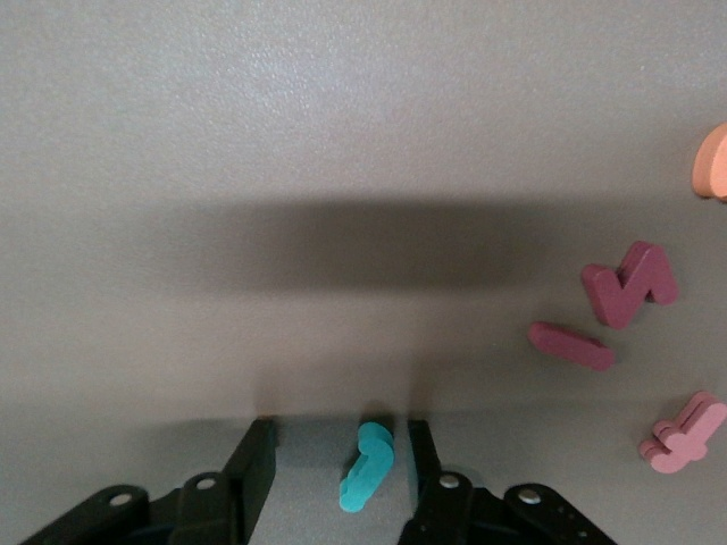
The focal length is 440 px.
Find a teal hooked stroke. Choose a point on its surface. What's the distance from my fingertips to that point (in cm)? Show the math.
Where the fingertips would meet: at (339, 443), depth ≈ 16.4 cm
Teal hooked stroke: at (366, 466), depth ≈ 15.7 cm
Forward = object depth − fingertip depth = 15.7 − 16.4 = -0.7 cm
Right of the fingertips ≈ 1.0 cm
Down from the fingertips ≈ 0.5 cm
Distance = √(forward² + right² + down²) = √((-0.7)² + 1.0² + 0.5²) = 1.3 cm
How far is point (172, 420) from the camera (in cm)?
15.6
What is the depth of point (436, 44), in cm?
12.8
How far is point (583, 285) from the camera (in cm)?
14.9
